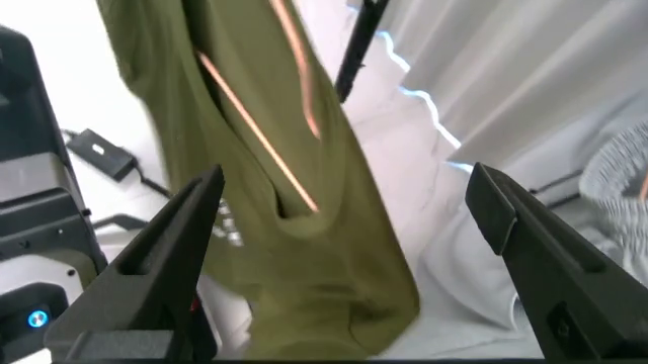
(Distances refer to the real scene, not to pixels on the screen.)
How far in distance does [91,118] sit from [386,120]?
3.821ft

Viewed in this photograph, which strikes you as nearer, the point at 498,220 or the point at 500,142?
the point at 498,220

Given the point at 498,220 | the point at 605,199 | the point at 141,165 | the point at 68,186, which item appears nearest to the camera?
the point at 498,220

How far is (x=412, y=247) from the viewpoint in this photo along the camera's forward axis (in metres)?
1.242

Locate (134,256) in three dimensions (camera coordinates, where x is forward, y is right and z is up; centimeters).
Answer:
(10.3, -5.9, -2.4)

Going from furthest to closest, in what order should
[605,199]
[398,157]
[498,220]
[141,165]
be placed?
[398,157] > [141,165] > [605,199] > [498,220]

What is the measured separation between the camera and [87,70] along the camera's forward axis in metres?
1.277

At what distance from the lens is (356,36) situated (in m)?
0.664

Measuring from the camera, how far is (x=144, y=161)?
1.194 metres

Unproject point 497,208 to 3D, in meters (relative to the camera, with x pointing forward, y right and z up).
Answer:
(0.131, 0.070, -0.011)

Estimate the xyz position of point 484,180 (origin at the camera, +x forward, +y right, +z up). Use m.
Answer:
(0.141, 0.070, 0.000)

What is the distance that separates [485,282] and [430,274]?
6.84 inches

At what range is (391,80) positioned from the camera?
1566 millimetres

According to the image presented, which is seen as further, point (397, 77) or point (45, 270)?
point (397, 77)

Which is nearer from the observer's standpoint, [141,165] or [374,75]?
[141,165]

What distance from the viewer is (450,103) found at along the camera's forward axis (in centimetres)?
141.6

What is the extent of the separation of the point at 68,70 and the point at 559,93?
1732 mm

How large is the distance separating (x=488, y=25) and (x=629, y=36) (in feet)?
1.394

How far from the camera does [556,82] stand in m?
0.995

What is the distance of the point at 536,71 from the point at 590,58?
0.162m

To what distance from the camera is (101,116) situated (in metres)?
1.220

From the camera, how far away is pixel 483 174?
0.466 feet

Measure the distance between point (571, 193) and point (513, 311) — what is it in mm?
161
